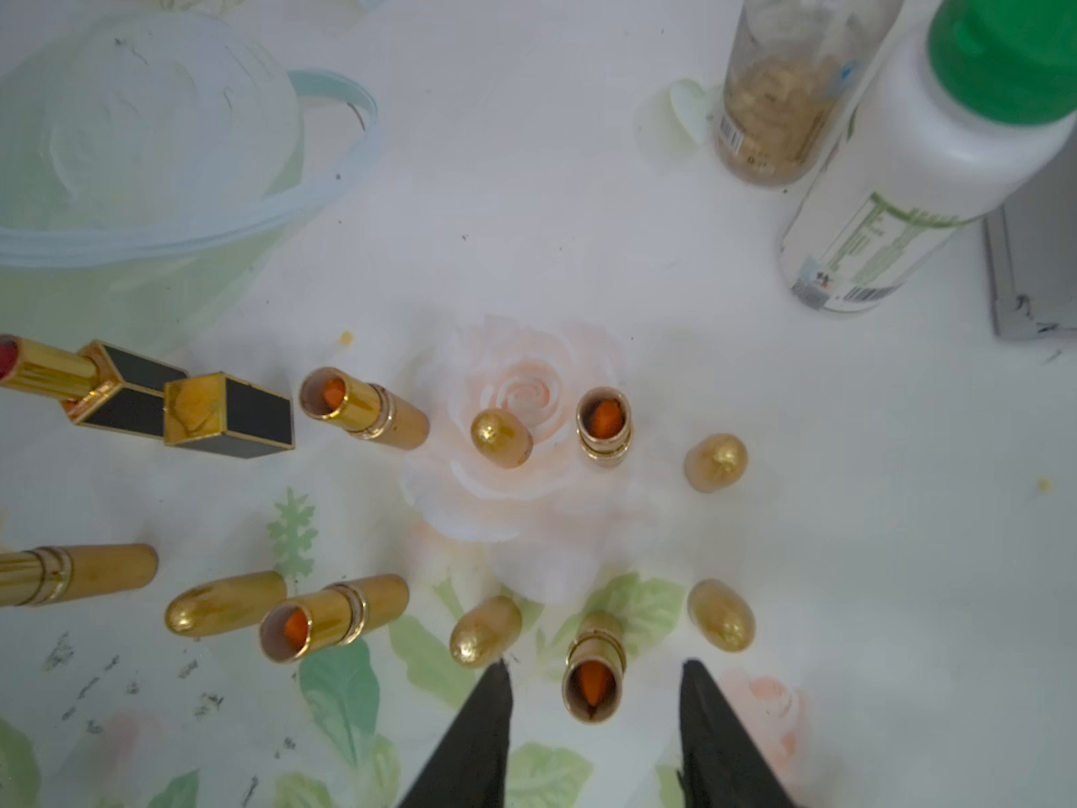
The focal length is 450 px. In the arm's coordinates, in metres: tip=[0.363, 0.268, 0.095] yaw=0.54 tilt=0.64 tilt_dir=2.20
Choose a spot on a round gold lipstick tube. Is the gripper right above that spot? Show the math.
Round gold lipstick tube: at (592, 688)
Where the gripper would land: (612, 599)
Error right in the image ~ -0.003 m
Error up in the image ~ -0.013 m
Image right, in the arm's axes = (cos(yaw), sin(yaw)) = (cos(0.54), sin(0.54)) = (0.858, 0.514)
Image up, in the arm's axes = (-sin(yaw), cos(yaw)) = (-0.514, 0.858)
Move = error right * image right + error up * image up = -0.003 * (0.858, 0.514) + (-0.013) * (-0.514, 0.858) = (0.004, -0.013) m
Goal = tip + move = (0.363, 0.268) + (0.004, -0.013) = (0.367, 0.255) m
Length of the move = sqrt(0.004**2 + (-0.013)**2) = 0.014 m
Lined up (within 0.02 m)? 0.014 < 0.02, so yes
